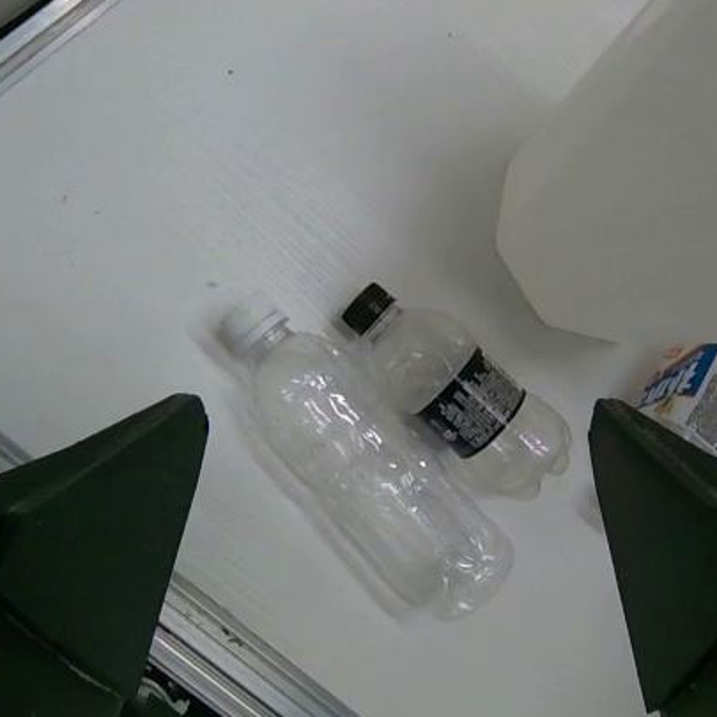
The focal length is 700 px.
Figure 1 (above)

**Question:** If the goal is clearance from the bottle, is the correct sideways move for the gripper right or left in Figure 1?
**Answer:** left

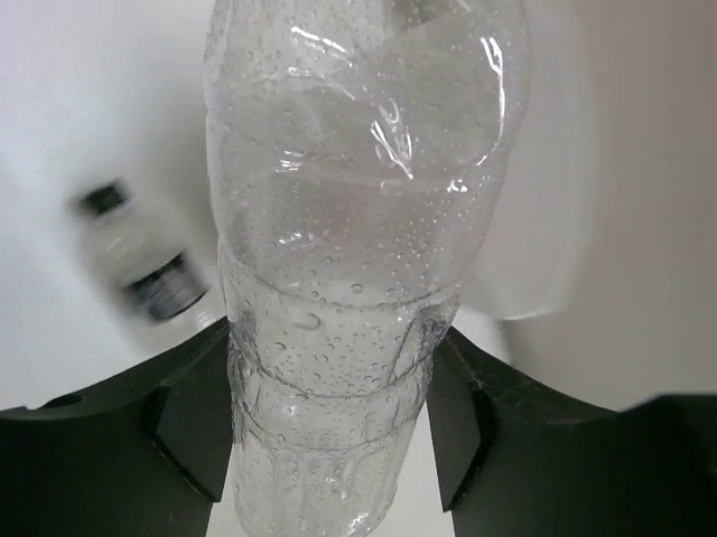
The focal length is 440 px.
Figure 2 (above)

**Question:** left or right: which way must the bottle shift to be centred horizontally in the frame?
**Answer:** right

